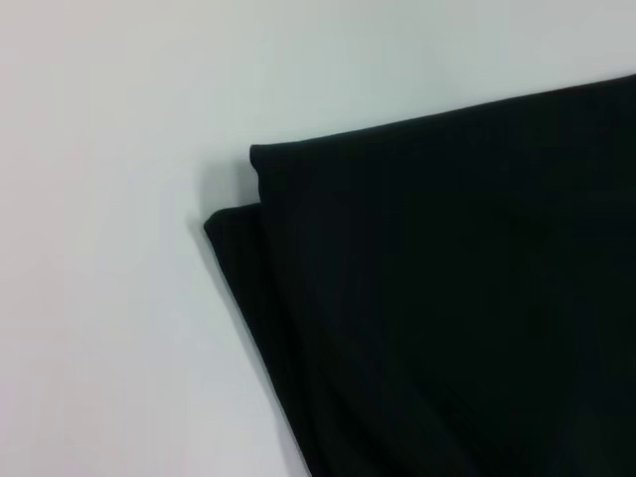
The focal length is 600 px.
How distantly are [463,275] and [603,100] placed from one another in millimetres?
162

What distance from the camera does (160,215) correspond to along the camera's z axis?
0.812ft

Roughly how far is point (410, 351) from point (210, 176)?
0.11m

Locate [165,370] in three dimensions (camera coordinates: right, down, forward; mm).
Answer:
(-53, 47, 220)

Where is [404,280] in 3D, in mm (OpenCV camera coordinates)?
(40, 17, 258)

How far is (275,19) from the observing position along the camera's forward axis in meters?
0.32

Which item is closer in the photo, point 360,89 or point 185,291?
point 185,291

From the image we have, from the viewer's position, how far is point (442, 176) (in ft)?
0.95

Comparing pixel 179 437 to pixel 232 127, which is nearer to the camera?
pixel 179 437

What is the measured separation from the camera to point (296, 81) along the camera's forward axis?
0.30 meters

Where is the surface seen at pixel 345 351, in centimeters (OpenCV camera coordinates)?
(1.3, 4.2, 23.0)

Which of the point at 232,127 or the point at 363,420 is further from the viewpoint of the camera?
the point at 232,127

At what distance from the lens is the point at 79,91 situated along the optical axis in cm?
26.3

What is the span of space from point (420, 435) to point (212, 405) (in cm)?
7.7

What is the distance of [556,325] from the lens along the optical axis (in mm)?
269

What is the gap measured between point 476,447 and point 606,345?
0.281 ft

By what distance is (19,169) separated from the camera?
240mm

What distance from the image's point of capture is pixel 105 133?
25.8 cm

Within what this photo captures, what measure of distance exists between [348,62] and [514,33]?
0.12 m

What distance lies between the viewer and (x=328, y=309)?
0.24 m

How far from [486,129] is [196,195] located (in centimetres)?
15.5
